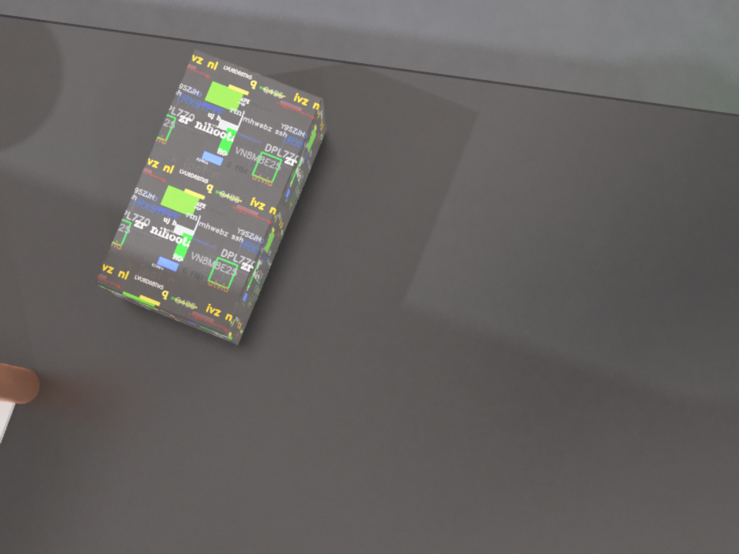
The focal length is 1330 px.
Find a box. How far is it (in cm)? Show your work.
Location: (215, 197)
Edges: (165, 315), (264, 76)
Apparent size = sqrt((264 - 165)^2 + (315 - 76)^2) = 259 px
True size: about 13.0 cm
Distance from the camera = focal length * true size / apparent size = 1330 * 13.0 / 259 = 66.8 cm
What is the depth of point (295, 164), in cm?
66.8
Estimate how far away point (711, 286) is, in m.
0.73
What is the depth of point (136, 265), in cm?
66.0
